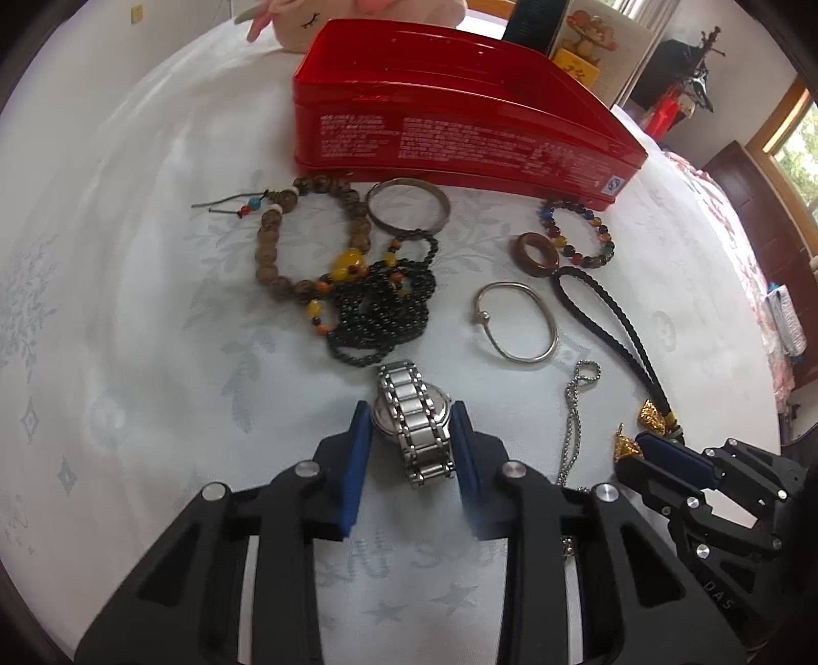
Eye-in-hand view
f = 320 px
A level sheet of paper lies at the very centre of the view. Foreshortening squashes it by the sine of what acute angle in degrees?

65 deg.

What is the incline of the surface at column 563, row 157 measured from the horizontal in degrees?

89 deg.

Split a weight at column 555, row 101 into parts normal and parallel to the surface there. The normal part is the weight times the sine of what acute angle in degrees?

2 deg.

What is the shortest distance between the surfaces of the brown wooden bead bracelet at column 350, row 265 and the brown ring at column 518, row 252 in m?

0.080 meters.

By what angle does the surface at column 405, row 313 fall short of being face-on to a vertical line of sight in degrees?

15 deg.

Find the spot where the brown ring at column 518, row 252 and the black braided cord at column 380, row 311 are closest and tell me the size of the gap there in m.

0.050 meters.

